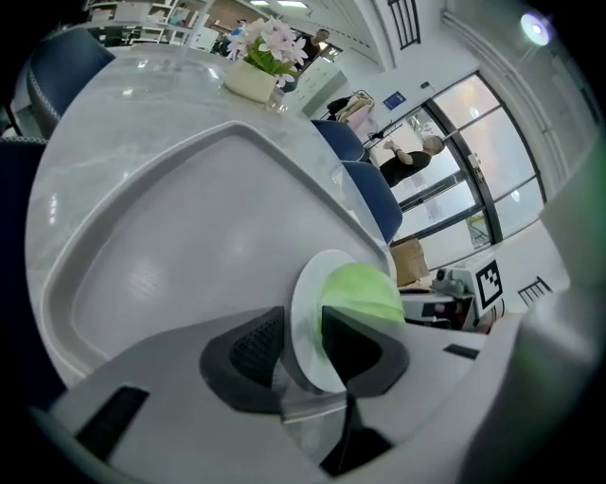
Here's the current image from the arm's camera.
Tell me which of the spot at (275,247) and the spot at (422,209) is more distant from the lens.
The spot at (422,209) is farther.

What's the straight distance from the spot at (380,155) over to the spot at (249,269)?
~369.0 cm

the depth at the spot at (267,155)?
Looks like 18.2 cm.

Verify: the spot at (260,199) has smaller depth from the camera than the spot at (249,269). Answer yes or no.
no

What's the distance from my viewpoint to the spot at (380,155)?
Close to 272.3 cm.

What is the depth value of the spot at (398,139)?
The spot at (398,139) sits about 238.3 cm away.

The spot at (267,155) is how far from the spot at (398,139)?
Approximately 367.0 cm.

